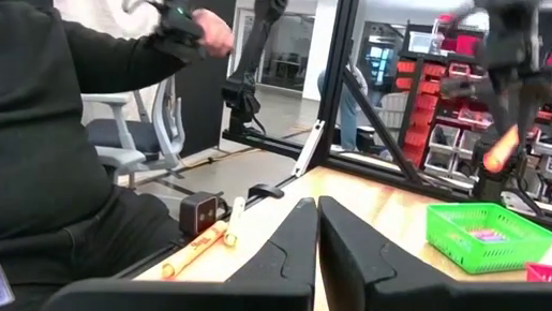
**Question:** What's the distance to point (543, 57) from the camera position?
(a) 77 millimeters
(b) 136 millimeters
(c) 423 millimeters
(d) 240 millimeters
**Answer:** c

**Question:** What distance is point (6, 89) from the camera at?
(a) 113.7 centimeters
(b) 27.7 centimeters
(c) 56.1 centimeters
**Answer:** c

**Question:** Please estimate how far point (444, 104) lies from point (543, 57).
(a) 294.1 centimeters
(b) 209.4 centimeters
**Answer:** b

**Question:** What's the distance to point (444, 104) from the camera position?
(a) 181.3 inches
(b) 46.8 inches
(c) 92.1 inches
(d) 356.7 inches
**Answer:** c

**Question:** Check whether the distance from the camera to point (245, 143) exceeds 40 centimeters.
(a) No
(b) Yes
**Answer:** b

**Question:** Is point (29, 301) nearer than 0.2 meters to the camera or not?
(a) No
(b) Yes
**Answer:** a

